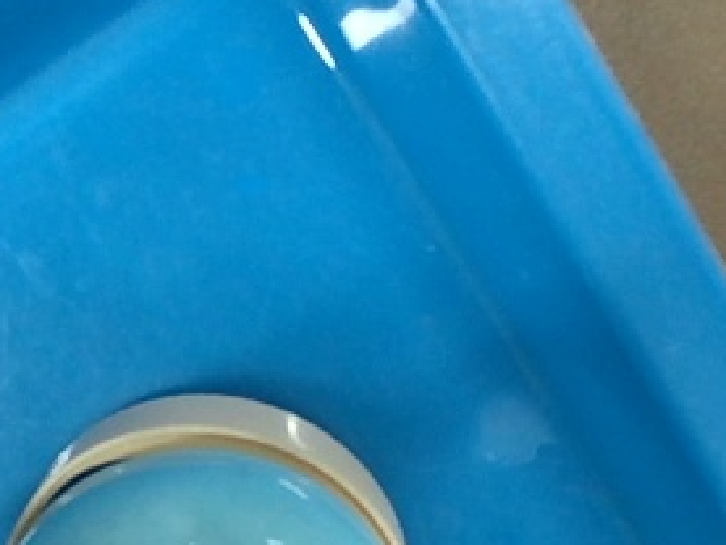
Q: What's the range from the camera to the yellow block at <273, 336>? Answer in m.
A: There isn't a yellow block in this view.
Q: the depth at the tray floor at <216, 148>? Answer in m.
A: 0.147 metres
